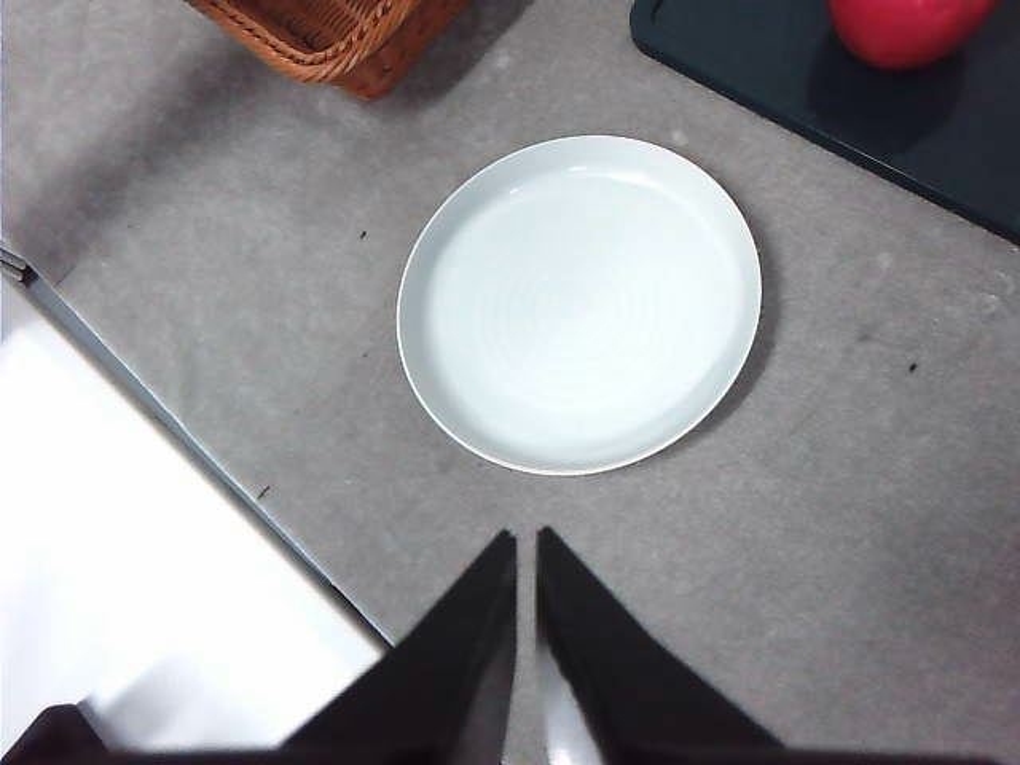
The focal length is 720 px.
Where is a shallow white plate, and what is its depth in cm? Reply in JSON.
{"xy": [579, 303], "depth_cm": 37.5}
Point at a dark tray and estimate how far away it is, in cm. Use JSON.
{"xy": [936, 128], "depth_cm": 35.8}
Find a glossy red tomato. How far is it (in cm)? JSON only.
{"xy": [890, 32], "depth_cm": 33.6}
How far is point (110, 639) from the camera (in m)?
0.38
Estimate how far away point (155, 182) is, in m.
0.48
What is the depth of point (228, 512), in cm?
39.2
